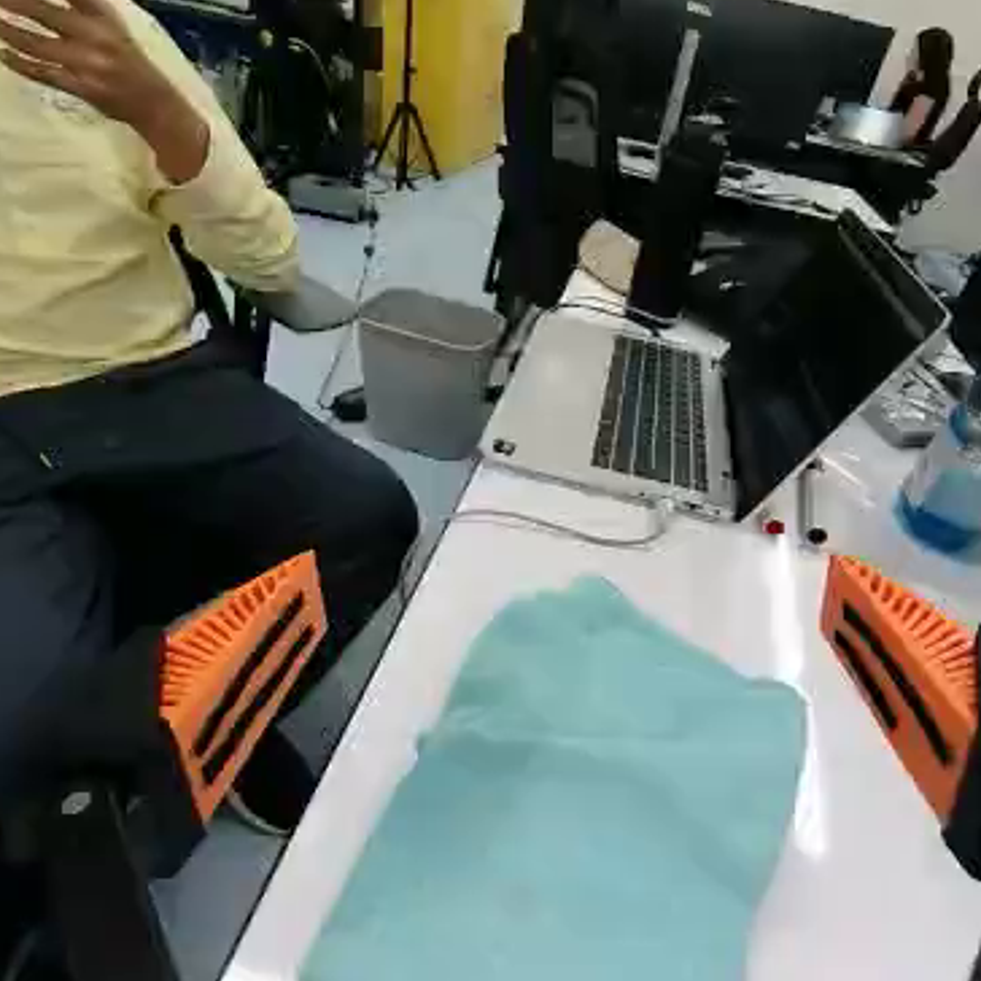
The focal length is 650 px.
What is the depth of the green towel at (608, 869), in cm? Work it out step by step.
Actual size ~ 16.8 cm
Edges: (411, 767), (748, 942)
Size in pixels = sqrt((748 - 411)**2 + (942 - 767)**2) = 380 px
Distance = focal length * actual size / size in pixels = 650 * 16.8 / 380 = 28.7 cm
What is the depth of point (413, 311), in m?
1.756
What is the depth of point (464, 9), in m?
3.574
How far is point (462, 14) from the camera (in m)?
3.564
